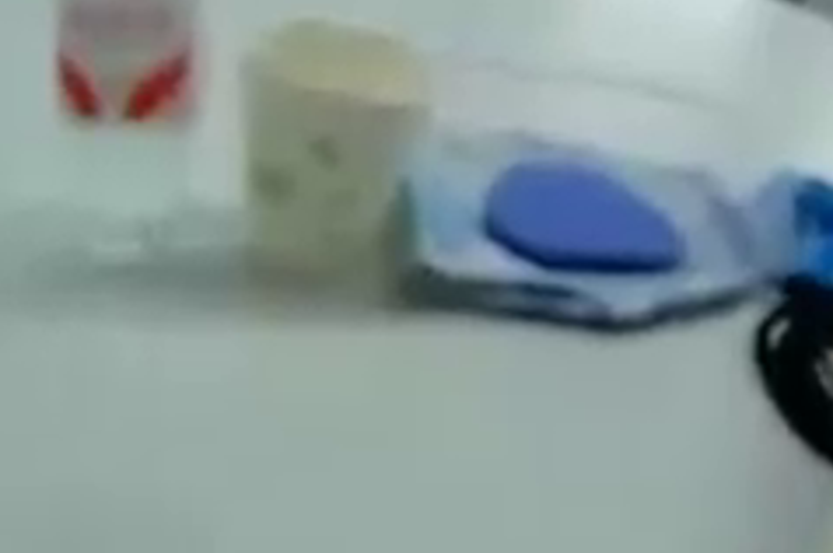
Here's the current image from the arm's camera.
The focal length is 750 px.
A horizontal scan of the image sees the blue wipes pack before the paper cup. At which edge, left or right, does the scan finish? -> Left
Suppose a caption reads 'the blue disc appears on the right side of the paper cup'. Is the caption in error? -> No
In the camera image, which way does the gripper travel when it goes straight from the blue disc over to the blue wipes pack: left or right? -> Right
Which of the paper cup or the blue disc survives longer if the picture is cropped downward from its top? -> The blue disc
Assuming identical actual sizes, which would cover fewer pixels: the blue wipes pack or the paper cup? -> The blue wipes pack
